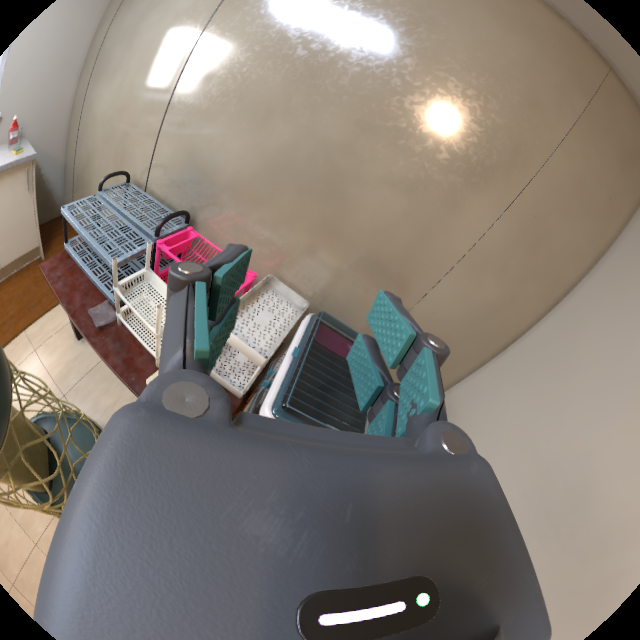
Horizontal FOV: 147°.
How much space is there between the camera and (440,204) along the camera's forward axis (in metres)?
0.651

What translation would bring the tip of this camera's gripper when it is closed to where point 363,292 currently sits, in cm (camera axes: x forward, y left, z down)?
(77.7, -16.8, -10.1)

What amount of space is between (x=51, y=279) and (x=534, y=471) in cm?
185.7

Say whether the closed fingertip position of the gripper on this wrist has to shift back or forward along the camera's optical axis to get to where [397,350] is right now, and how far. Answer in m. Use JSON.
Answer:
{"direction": "back", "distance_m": 0.025}

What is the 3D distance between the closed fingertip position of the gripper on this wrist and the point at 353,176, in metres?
0.734

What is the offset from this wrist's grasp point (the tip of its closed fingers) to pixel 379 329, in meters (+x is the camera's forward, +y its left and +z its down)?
(-0.005, -0.038, 0.005)

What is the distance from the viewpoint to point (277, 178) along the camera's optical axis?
77.1cm

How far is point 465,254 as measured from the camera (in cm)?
70.7

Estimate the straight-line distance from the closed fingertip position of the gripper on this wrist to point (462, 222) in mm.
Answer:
758

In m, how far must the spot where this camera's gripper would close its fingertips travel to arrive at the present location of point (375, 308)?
0.040

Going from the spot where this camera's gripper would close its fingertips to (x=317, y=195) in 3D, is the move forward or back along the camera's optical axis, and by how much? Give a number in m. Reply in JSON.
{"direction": "forward", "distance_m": 0.637}

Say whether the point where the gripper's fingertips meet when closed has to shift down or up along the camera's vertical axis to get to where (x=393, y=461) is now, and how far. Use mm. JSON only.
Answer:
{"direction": "down", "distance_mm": 24}

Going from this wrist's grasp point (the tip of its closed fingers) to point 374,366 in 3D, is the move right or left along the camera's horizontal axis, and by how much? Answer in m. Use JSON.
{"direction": "right", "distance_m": 0.036}

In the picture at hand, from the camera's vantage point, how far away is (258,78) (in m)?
0.565

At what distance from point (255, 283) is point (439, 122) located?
3.044 ft

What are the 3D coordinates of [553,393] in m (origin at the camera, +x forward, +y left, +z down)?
(0.493, -0.700, 0.220)

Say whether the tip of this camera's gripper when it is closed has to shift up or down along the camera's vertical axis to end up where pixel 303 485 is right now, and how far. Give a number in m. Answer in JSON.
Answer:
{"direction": "down", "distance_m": 0.022}

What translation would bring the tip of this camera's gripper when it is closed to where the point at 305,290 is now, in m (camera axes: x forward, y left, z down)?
(0.856, 0.049, -0.117)

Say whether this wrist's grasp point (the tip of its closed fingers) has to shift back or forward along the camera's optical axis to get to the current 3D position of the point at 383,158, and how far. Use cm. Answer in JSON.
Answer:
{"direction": "forward", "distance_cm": 50.5}

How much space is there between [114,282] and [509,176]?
4.200 ft
